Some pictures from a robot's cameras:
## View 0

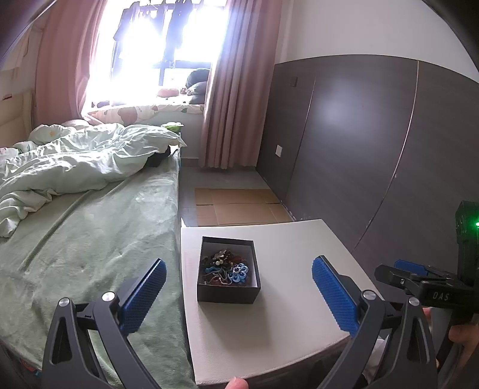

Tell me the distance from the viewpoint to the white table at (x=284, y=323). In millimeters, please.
Relative to the camera, the white table at (x=284, y=323) sits at a depth of 280 millimeters.
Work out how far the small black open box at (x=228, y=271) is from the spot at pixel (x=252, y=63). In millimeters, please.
A straight line from the small black open box at (x=228, y=271) to the spot at pixel (x=252, y=63) would be 1735 millimeters long.
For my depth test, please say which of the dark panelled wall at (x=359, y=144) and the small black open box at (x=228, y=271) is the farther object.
In terms of distance to the camera, between the dark panelled wall at (x=359, y=144) and the small black open box at (x=228, y=271) the larger belongs to the dark panelled wall.
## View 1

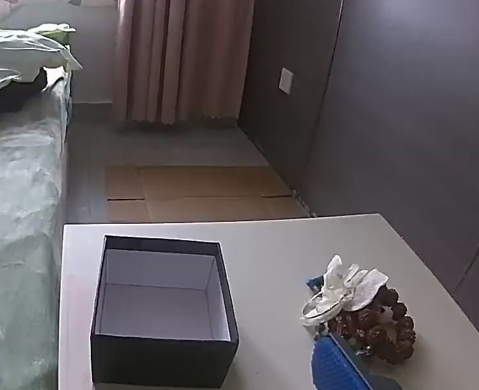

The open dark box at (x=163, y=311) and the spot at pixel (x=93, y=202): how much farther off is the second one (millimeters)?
Taking the open dark box at (x=163, y=311) as the reference, the spot at pixel (x=93, y=202) is farther away by 921 millimeters.
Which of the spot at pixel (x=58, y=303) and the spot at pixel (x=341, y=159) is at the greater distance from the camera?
Depth comparison of the spot at pixel (x=58, y=303) and the spot at pixel (x=341, y=159): the farther is the spot at pixel (x=341, y=159).
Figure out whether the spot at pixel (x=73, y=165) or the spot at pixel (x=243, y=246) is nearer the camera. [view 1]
Looking at the spot at pixel (x=243, y=246) and the spot at pixel (x=73, y=165), what sits nearer the lens is the spot at pixel (x=243, y=246).
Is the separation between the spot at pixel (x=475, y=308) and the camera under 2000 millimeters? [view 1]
yes
